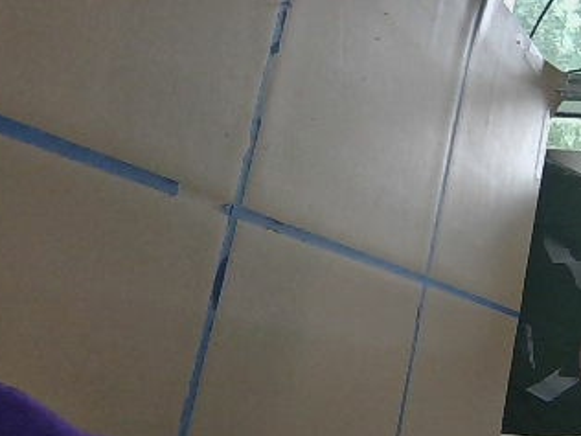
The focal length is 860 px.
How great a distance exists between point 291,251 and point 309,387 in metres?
0.15

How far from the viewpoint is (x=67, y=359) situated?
574mm

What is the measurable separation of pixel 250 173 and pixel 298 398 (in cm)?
23.9

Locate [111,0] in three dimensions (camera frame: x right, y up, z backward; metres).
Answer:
(-0.117, 0.143, -0.568)

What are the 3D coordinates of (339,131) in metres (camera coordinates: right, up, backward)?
(0.048, 0.086, -0.849)

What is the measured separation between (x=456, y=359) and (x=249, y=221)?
1.881 feet

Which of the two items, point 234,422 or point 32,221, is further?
point 234,422

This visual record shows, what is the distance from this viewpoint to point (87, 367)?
589 mm

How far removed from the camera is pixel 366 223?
922 millimetres

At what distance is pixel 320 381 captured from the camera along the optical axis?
86.9 centimetres

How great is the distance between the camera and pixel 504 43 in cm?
125.8

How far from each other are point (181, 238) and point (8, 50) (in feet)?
0.67

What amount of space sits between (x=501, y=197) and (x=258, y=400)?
2.199 ft

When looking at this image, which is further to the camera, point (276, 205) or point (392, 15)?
point (392, 15)

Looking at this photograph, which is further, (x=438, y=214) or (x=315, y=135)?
(x=438, y=214)

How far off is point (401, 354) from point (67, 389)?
537 mm

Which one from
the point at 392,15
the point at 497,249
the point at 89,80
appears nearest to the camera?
the point at 89,80

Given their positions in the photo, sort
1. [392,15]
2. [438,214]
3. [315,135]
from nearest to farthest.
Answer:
[315,135]
[392,15]
[438,214]

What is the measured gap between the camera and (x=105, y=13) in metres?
0.56

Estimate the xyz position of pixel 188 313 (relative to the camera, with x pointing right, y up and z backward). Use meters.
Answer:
(-0.077, -0.072, -0.674)

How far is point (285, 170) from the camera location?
2.526 ft

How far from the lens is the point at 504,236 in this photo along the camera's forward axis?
1.34 meters

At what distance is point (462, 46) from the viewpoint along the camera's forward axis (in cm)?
111.1
